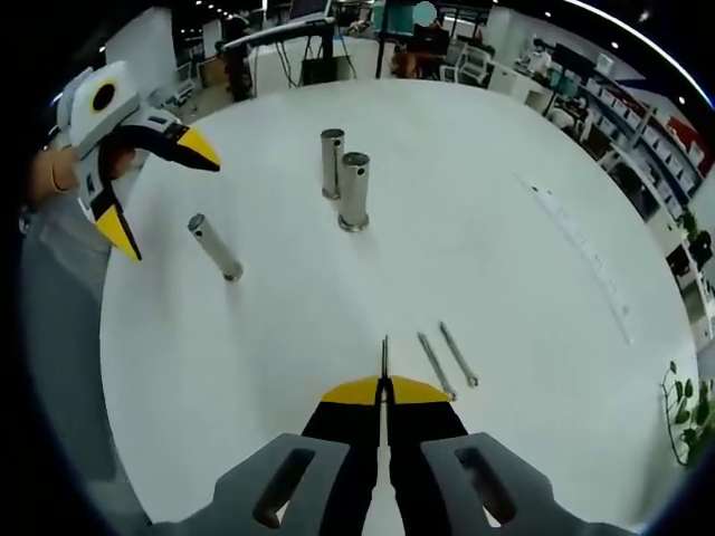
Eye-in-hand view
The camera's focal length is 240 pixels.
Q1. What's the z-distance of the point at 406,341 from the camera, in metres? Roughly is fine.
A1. Around 0.15m.

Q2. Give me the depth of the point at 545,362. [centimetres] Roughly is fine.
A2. Roughly 15cm from the viewpoint.

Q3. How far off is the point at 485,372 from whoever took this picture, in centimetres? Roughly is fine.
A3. Roughly 14cm.

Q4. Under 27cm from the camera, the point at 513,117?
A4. No.

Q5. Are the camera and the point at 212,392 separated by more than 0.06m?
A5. Yes.

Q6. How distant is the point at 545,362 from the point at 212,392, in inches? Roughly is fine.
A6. Roughly 10in.

